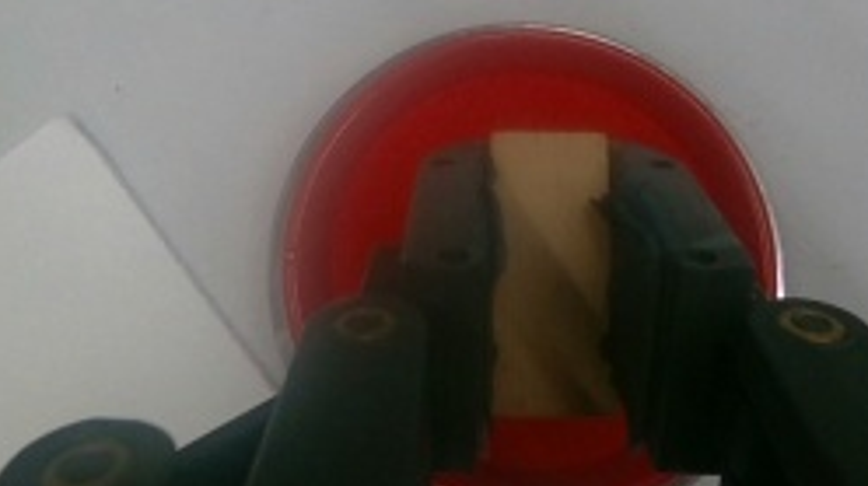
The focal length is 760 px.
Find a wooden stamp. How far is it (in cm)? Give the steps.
Pixel: (551, 270)
Edge pixels: (554, 133), (558, 416)
Size in pixels = √((558 − 554)² + (416 − 133)²) = 283 px
Physical size ≈ 3.5 cm
Distance from the camera = focal length × physical size ÷ size in pixels = 760 × 3.5 ÷ 283 = 9.4 cm
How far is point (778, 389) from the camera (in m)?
0.064
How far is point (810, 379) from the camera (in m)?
0.064
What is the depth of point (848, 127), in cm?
14.1
